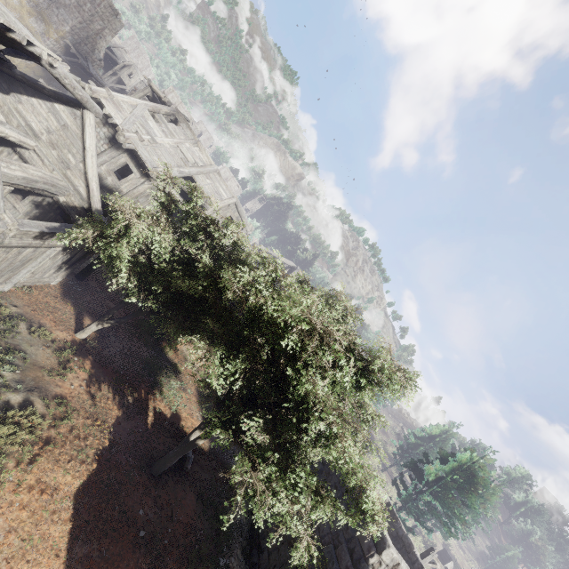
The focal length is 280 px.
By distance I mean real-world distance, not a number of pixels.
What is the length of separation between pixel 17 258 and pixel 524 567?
120 m

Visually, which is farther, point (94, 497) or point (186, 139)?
point (186, 139)

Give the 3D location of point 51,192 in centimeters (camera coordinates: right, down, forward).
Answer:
(-930, -367, 1134)

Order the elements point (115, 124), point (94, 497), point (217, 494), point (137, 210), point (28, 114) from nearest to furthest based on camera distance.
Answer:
point (94, 497)
point (137, 210)
point (217, 494)
point (28, 114)
point (115, 124)

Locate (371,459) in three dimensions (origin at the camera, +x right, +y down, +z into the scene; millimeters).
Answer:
(11730, 23641, 38500)

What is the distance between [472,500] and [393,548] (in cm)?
1783

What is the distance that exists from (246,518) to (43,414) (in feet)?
28.2

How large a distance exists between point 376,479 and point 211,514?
697 centimetres

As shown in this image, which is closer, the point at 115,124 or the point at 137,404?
the point at 137,404

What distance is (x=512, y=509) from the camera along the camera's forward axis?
74.4 m

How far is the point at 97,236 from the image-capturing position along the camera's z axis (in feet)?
29.2

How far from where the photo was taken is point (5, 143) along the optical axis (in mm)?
11539

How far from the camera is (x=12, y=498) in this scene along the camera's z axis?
596 cm

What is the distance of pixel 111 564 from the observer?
21.7ft

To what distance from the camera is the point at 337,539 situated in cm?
931

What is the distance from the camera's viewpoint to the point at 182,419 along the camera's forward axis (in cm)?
1232

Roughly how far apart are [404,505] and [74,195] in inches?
1174

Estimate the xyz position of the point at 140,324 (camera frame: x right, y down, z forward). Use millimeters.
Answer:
(-8032, 2263, 15914)

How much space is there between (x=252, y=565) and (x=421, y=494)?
1810 cm

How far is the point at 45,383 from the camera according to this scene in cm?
853

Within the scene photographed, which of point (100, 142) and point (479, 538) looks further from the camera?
point (479, 538)

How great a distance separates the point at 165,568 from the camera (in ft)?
24.7

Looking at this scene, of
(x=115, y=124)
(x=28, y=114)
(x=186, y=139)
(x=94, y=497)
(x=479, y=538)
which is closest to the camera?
(x=94, y=497)
